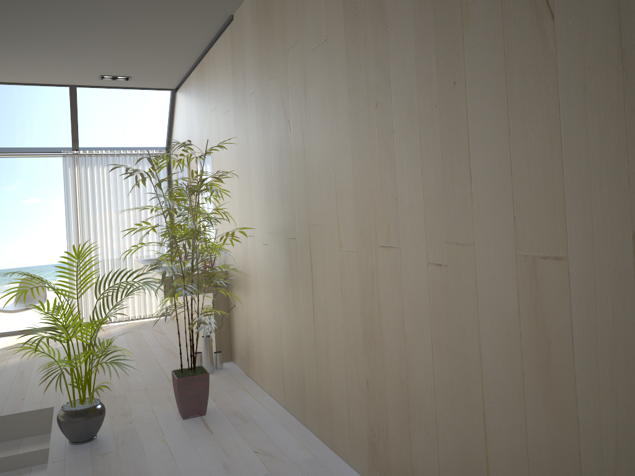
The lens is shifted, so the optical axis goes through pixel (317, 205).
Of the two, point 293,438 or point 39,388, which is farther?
point 39,388

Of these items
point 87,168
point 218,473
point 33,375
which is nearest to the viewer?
point 218,473

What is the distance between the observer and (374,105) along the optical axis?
2.30 m

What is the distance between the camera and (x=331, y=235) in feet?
9.00

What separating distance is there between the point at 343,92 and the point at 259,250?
1.62 m

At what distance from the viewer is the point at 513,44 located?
61.8 inches

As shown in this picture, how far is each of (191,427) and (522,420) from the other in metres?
2.23

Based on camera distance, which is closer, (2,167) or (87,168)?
(87,168)

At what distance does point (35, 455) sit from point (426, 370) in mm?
2774

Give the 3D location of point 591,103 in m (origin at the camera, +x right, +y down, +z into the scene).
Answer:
(0.67, -0.25, 1.35)

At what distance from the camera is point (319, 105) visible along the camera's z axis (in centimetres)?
281

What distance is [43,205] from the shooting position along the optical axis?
51.4 ft

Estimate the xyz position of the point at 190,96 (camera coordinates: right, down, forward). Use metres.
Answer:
(-1.34, -1.13, 5.75)

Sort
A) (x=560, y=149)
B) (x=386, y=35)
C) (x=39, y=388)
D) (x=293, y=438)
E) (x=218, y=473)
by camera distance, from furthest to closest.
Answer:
(x=39, y=388) → (x=293, y=438) → (x=218, y=473) → (x=386, y=35) → (x=560, y=149)

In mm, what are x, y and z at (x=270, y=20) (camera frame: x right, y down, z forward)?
(-290, -1144, 3405)

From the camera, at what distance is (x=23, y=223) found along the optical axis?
50.7ft

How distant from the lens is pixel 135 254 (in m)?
6.75

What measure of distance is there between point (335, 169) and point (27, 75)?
14.1 feet

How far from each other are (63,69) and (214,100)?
1.71 metres

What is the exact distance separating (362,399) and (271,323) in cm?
126

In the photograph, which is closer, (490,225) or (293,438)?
(490,225)

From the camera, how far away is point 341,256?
2.65 m

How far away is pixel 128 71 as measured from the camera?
5.57 metres
